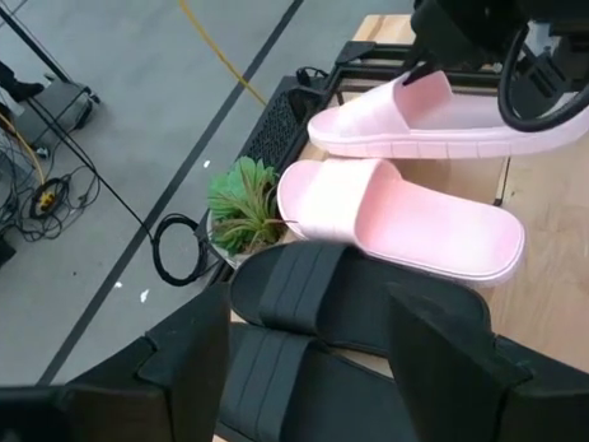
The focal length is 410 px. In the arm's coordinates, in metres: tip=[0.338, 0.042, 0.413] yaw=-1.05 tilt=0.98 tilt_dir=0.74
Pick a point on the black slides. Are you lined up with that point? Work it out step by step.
Black slides: pixel (356, 324)
Where the gripper would land if lowered straight down: (389, 437)
Gap right in the image ≈ -0.014 m
Gap up in the image ≈ 0.091 m
Image right, in the arm's axes = (cos(yaw), sin(yaw)) = (cos(-1.05), sin(-1.05)) = (0.498, -0.867)
Image up, in the arm's axes = (-sin(yaw), cos(yaw)) = (0.867, 0.498)
Move = gap right × image right + gap up × image up = -0.014 × (0.498, -0.867) + 0.091 × (0.867, 0.498) = (0.072, 0.057) m
New position = tip + move = (0.338, 0.042) + (0.072, 0.057) = (0.410, 0.099) m
Length of the move = √(0.072² + 0.057²) = 0.092 m
Lined up (within 0.02 m)? 0.092 ≥ 0.02, so no
